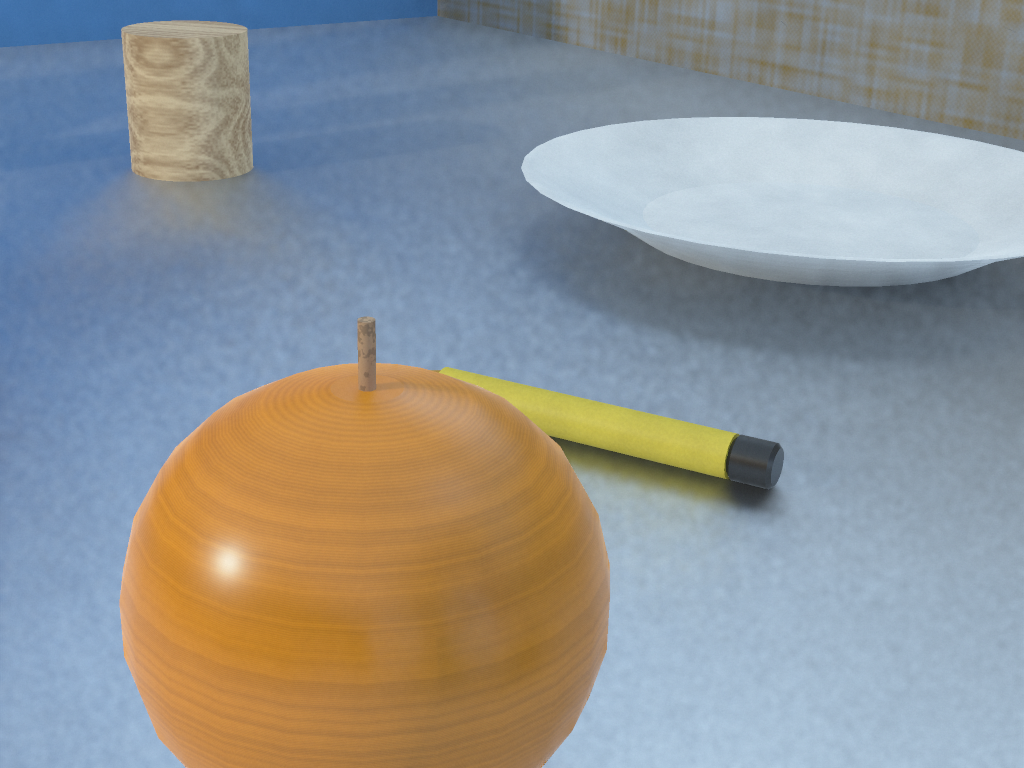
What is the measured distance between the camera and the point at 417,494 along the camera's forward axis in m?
0.179

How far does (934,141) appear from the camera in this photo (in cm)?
58.3

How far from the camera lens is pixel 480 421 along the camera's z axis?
0.194 m

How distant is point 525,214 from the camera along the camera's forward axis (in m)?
0.534

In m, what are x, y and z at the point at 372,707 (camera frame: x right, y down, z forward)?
(-0.017, 0.040, 0.174)

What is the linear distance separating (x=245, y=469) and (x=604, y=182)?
14.73 inches

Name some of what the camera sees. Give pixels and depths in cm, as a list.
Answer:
- plate [795,196]: 55.5 cm
- pen [640,432]: 32.7 cm

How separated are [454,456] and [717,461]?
144 mm

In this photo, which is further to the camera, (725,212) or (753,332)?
(725,212)

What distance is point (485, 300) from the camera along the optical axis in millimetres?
438

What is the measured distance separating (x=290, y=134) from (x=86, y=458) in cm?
35.5

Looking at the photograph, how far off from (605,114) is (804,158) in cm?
15.6

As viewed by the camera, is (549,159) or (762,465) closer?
(762,465)

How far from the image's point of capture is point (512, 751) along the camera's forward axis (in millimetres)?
186

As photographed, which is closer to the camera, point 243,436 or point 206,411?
point 243,436

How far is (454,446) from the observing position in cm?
18.7

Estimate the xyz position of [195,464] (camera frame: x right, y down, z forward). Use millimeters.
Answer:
(-43, 11, 190)

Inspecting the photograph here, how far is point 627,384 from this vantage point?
377mm
